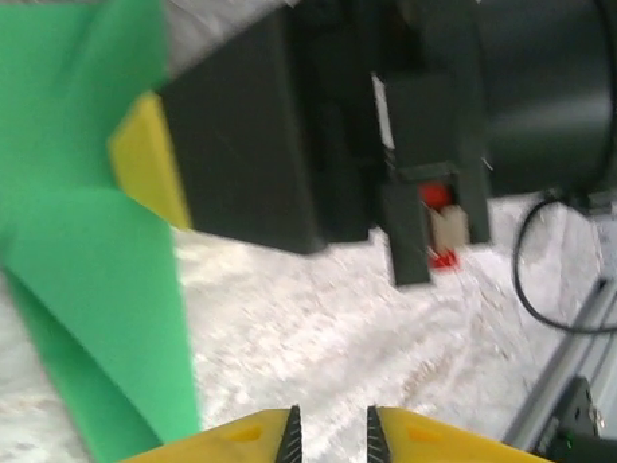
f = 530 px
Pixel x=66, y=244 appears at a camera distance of 0.147 meters.
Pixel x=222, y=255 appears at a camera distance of 0.189 meters.
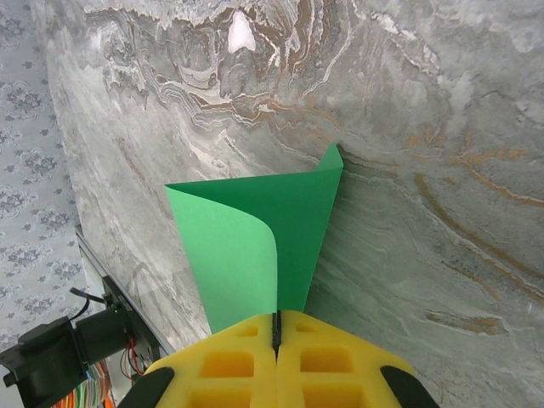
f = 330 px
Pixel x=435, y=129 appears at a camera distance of 0.099 meters.
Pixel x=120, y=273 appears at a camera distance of 0.471 meters.
